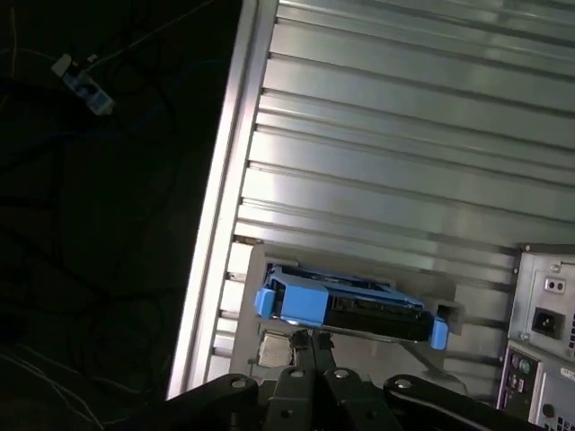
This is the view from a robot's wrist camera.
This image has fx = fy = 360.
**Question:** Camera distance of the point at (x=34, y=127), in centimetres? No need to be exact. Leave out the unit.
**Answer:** 117

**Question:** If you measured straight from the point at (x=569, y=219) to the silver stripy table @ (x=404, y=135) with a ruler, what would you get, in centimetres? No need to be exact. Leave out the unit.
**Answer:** 20

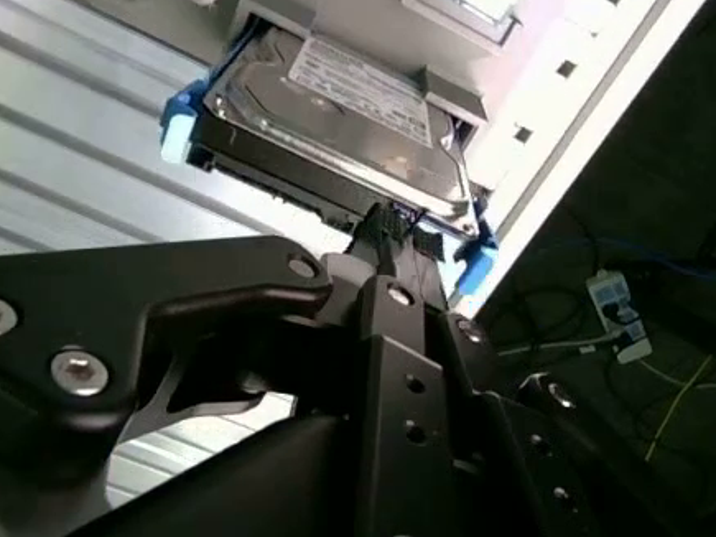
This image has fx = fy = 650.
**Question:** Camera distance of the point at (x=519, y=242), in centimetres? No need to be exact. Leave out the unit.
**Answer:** 40

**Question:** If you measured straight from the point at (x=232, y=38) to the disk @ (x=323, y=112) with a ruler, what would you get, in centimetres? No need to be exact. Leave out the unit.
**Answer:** 9

